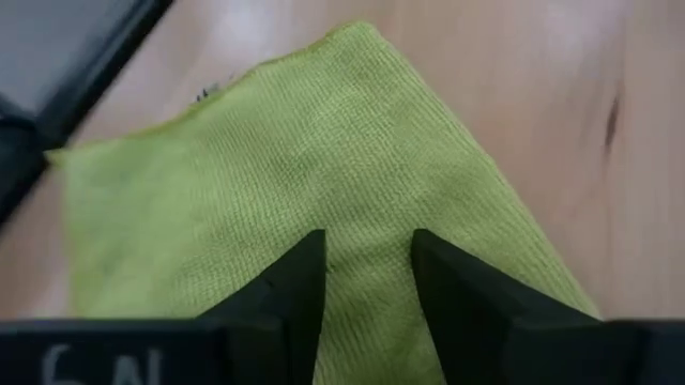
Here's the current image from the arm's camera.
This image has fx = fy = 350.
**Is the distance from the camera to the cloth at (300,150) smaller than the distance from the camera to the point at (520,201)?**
no

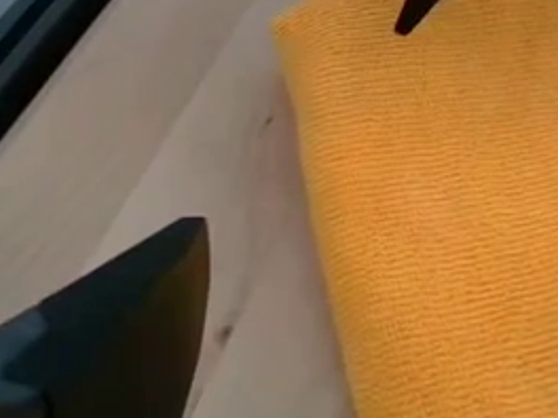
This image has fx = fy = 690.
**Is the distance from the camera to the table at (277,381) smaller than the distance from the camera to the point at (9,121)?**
yes

